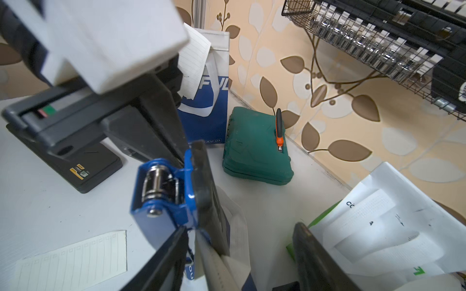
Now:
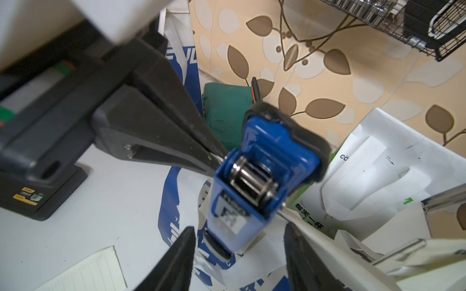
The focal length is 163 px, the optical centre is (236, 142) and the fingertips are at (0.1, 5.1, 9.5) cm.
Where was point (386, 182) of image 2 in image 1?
[395, 243]
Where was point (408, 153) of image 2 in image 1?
[418, 217]
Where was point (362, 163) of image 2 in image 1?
[367, 215]
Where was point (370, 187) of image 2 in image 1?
[376, 243]
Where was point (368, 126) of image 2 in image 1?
[378, 178]
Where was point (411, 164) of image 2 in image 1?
[420, 229]
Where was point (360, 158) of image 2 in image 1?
[365, 209]
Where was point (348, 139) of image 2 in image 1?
[357, 187]
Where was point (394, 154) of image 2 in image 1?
[404, 214]
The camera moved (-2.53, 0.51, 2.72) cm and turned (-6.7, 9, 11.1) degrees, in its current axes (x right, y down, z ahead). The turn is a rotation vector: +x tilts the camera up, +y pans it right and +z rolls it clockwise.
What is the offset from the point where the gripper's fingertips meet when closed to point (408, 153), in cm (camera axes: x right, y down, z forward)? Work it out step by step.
Match in image 1: (418, 217)
Lens distortion: small
Without the rotation = (418, 217) rotated by (6.7, -9, -11.1) degrees = (372, 159)
Shift in x = 372 - 408 = -36 px
Pixels from centre = 372 - 236 = 136 px
Depth = (focal length * move right - pixels from centre * move ahead) / shift = (163 * (-2.53) - 136 * 2.72) / (-36) = (-412.39 - 369.92) / (-36) = -782.31 / (-36) = 21.7 cm
Right of the camera = (x - centre x) * depth / focal length = (408 - 236) * 21.7 / 163 = 22.9 cm
Down from the camera = (y - centre y) * depth / focal length = (153 - 142) * 21.7 / 163 = 1.5 cm
From the fingertips = (right, down, depth) - fingertips = (22.9, 1.5, 21.7) - (0.1, 5.1, 9.5) = (22.8, -3.6, 12.2) cm
If I closed now, would that point be between the fingertips? no
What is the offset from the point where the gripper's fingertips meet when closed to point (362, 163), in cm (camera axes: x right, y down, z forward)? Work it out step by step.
Match in image 1: (367, 215)
Lens distortion: small
Without the rotation = (367, 215) rotated by (6.7, -9, -11.1) degrees = (334, 167)
Shift in x = 334 - 362 = -28 px
Pixels from centre = 334 - 236 = 98 px
Depth = (focal length * move right - pixels from centre * move ahead) / shift = (163 * (-2.53) - 98 * 2.72) / (-28) = (-412.39 - 266.56) / (-28) = -678.95 / (-28) = 24.2 cm
Right of the camera: about 18.6 cm
Down from the camera: about 2.9 cm
From the fingertips = (right, down, depth) - fingertips = (18.6, 2.9, 24.2) - (0.1, 5.1, 9.5) = (18.5, -2.2, 14.7) cm
If I closed now, would that point be between the fingertips? no
